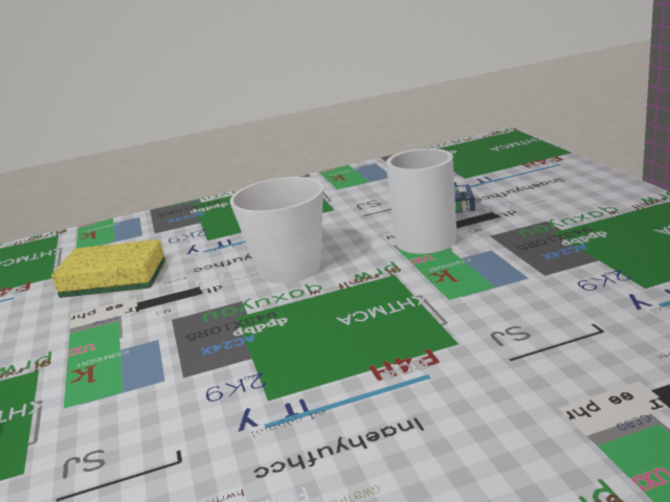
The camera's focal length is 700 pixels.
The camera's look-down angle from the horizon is 25°.
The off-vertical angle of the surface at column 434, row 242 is 1°.
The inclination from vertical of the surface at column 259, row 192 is 10°.
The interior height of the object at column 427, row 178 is 0.084 m.
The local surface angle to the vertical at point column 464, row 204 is 0°.
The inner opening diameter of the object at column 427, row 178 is 0.056 m.
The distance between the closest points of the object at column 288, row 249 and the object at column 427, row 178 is 0.066 m.
